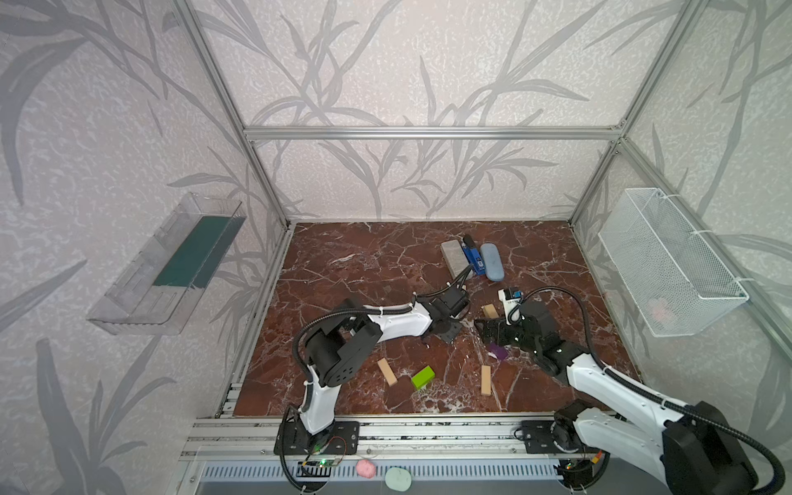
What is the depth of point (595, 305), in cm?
100.0
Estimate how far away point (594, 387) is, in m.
0.551
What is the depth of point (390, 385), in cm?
83.3
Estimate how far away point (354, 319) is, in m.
0.552
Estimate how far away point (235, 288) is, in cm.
96.3
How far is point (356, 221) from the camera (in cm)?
125.9
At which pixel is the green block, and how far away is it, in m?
(420, 379), 0.829 m
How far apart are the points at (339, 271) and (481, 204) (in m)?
0.617
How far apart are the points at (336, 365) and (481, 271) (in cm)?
68.6
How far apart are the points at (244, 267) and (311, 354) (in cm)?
64.4
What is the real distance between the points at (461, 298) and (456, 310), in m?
0.034
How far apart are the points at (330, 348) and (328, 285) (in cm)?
57.2
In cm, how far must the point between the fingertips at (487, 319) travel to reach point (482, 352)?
10.7
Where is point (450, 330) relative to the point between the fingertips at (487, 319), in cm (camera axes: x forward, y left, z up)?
-2.3, 10.9, -2.3
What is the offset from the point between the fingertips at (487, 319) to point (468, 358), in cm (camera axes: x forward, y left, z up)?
1.6, 5.2, -11.6
